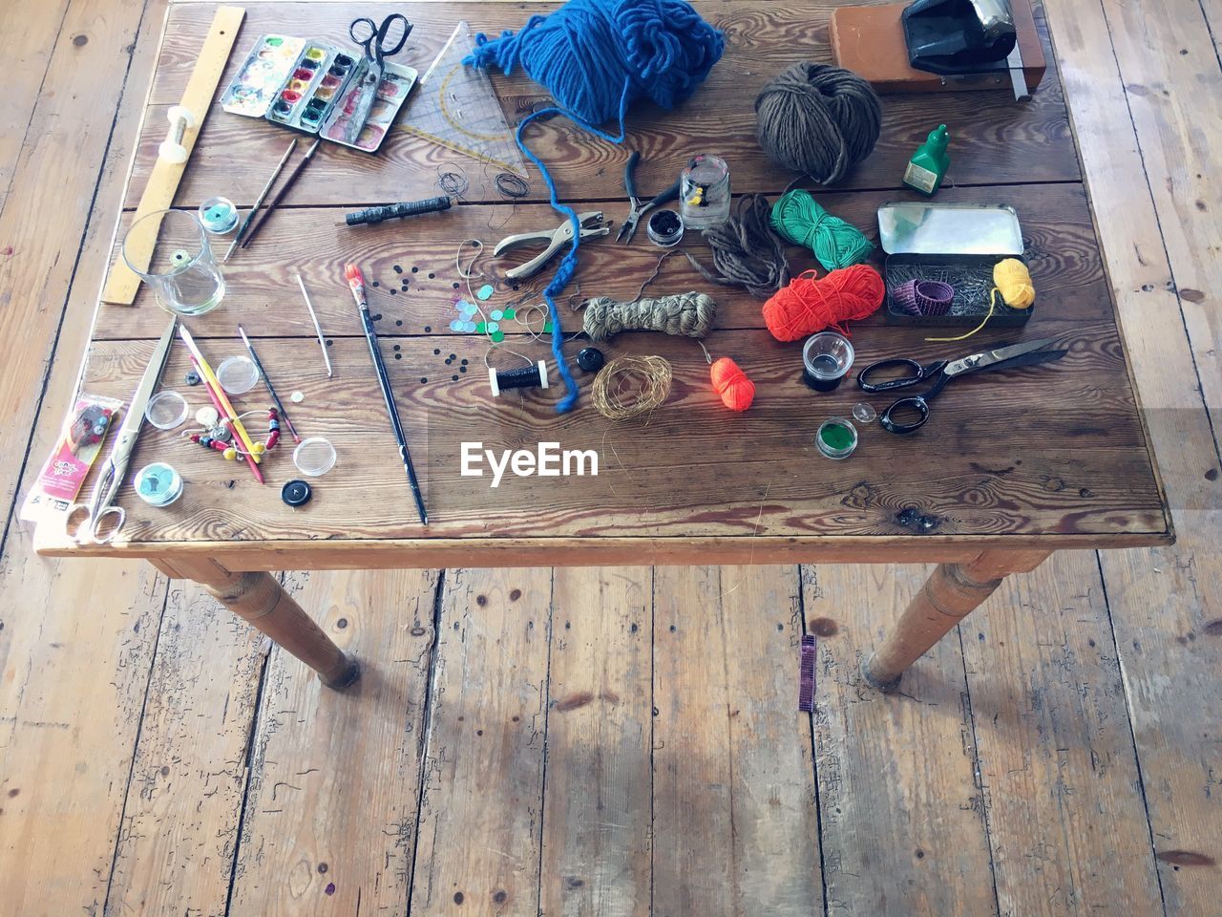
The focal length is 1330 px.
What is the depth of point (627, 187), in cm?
151.2
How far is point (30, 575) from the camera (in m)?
1.843
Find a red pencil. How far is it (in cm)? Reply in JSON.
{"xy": [227, 422], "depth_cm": 137.9}
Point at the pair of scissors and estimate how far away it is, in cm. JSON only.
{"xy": [117, 458], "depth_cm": 136.1}
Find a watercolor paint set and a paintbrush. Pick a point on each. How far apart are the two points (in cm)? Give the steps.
Watercolor paint set: at (317, 91), depth ≈ 156.1 cm
Paintbrush: at (383, 382), depth ≈ 140.1 cm
Difference in the image plane ≈ 36.6 cm
Depth difference = 156.1 − 140.1 = 16.0 cm
Straight-line distance = √(difference in the image plane² + depth difference²) = √(36.6² + 16.0²) = 39.9 cm
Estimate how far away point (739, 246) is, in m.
1.462
